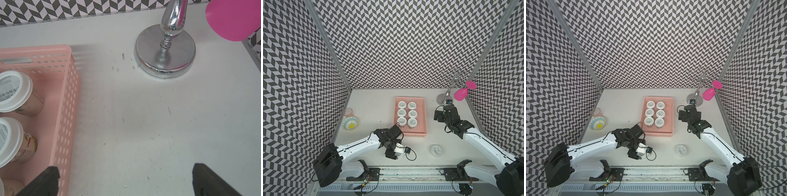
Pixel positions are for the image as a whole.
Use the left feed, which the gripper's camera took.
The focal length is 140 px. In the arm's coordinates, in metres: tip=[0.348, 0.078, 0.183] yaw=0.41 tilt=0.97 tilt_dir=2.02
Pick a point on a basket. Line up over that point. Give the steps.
Basket: pixel (66, 111)
Where the gripper would land: (121, 171)
Error right in the picture ≈ -0.094 m
Error up in the picture ≈ 0.083 m
Picture right, in the arm's axes = (cos(yaw), sin(yaw)) = (cos(0.41), sin(0.41)) = (0.917, 0.399)
Picture up, in the arm's axes = (-sin(yaw), cos(yaw)) = (-0.399, 0.917)
Move = error right * picture right + error up * picture up = -0.094 * (0.917, 0.399) + 0.083 * (-0.399, 0.917) = (-0.119, 0.039) m
Goal = tip + move = (0.348, 0.078) + (-0.119, 0.039) = (0.229, 0.117) m
Distance to move = sqrt((-0.119)^2 + 0.039^2) = 0.125 m
Lined up already (within 0.02 m)? 0.125 >= 0.02, so no
